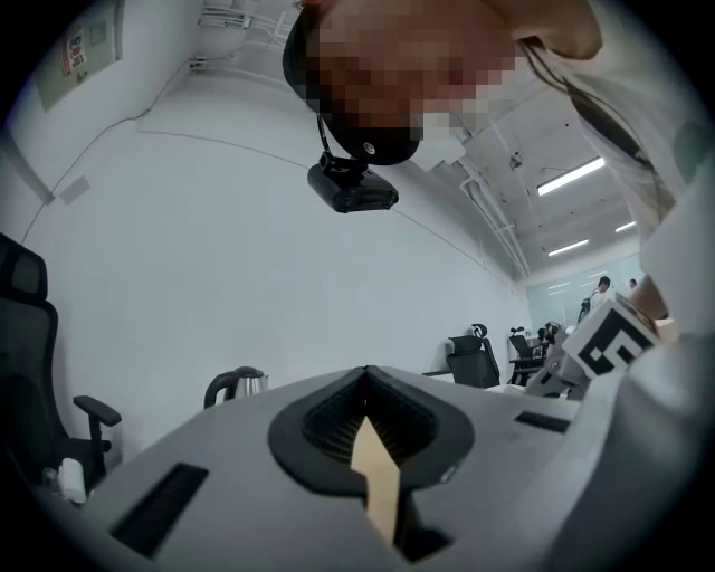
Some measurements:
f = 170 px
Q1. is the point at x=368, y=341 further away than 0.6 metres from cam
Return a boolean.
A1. true

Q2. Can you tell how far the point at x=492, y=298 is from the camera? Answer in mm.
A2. Depth: 2391 millimetres.

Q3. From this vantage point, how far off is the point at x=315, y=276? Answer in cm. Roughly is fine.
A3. I'd estimate 85 centimetres.

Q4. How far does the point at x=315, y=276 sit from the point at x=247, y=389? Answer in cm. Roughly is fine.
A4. I get 59 centimetres.

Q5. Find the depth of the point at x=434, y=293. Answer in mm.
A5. Depth: 1410 millimetres.

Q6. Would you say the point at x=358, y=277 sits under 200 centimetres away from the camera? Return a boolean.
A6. true

